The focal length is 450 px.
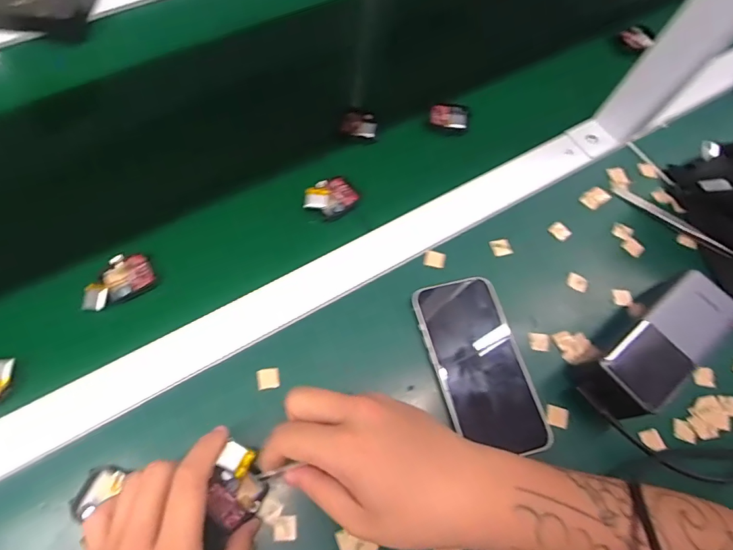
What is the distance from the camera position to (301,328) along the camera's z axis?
0.444 meters

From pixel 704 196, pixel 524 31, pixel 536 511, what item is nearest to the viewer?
pixel 536 511

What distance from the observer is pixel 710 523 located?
285 millimetres

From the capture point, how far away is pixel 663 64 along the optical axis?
441 mm

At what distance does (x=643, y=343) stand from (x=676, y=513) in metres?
0.115

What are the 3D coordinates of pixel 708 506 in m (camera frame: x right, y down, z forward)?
(0.210, 0.144, 0.298)

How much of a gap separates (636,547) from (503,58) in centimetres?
64.0

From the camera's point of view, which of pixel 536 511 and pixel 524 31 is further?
pixel 524 31

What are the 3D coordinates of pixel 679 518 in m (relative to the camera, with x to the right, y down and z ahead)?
(0.184, 0.145, 0.284)

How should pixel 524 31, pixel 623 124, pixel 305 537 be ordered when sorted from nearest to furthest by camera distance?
pixel 305 537 < pixel 623 124 < pixel 524 31

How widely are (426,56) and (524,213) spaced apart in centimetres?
48.6

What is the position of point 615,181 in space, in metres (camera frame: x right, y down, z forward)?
(0.253, -0.096, 0.484)

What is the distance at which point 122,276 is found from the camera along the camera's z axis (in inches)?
14.37

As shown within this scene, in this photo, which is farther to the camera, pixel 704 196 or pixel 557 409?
pixel 704 196

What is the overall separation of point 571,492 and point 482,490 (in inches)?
2.29

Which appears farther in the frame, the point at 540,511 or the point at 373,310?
the point at 373,310

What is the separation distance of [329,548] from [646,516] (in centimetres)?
19.7

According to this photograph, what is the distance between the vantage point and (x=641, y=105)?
18.85 inches

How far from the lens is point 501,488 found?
25.9cm

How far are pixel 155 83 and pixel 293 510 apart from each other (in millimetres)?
610

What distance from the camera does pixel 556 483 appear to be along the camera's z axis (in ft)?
0.899

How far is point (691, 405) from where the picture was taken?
393 mm

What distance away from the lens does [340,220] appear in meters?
0.433
